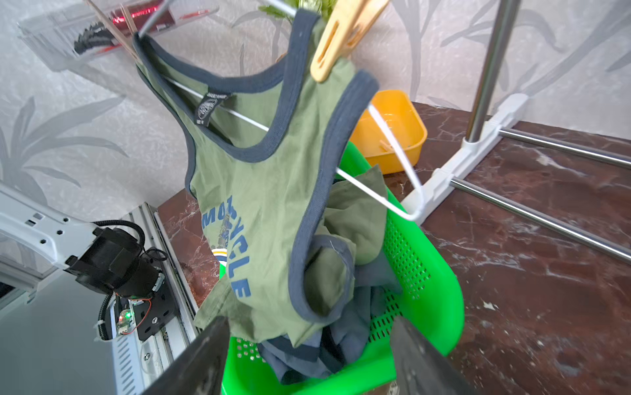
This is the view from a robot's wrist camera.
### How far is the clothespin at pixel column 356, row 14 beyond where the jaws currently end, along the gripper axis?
84 millimetres

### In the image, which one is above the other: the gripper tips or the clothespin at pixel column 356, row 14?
The clothespin at pixel column 356, row 14

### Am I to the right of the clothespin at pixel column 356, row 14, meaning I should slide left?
No

